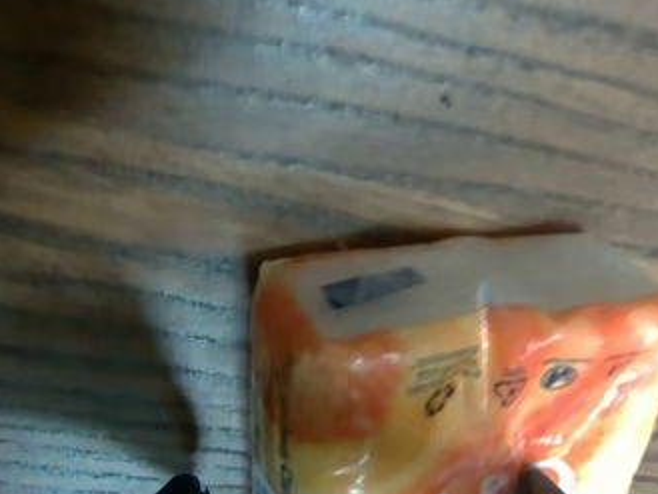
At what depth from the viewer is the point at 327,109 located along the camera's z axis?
8.1 cm

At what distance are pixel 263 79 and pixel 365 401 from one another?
0.039 metres

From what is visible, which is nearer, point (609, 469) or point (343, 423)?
point (343, 423)

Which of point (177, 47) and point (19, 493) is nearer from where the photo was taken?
point (177, 47)

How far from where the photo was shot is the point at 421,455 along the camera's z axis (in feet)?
0.246

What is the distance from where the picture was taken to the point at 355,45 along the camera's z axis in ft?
0.257

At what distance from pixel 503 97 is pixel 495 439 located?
0.145 ft

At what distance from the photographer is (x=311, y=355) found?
0.068 metres

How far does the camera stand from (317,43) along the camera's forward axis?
0.077m

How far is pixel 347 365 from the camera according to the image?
0.223 ft

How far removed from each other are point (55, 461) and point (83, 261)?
0.108 ft

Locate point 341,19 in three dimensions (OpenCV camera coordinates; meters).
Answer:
(0.001, -0.026, 0.076)

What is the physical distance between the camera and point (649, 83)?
0.299ft

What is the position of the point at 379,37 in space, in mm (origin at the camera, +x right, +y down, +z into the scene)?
(6, -25, 79)

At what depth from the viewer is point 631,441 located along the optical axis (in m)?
0.089

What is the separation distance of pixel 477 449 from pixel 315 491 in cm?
2.1

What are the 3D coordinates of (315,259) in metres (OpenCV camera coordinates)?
(-0.002, 0.002, 0.085)

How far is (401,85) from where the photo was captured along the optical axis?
8.2 cm

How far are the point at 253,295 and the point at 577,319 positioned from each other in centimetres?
4.0
